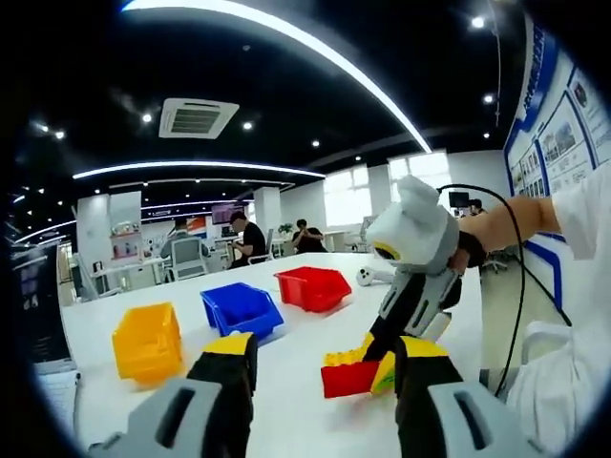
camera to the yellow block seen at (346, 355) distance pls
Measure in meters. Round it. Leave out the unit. 0.24
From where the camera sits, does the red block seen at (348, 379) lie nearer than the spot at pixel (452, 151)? yes
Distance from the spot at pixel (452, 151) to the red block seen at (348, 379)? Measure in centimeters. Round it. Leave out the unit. 530
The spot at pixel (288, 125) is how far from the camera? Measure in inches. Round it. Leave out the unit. 118
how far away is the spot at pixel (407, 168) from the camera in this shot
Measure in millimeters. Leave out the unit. 4366
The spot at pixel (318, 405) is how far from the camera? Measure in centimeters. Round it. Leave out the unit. 17
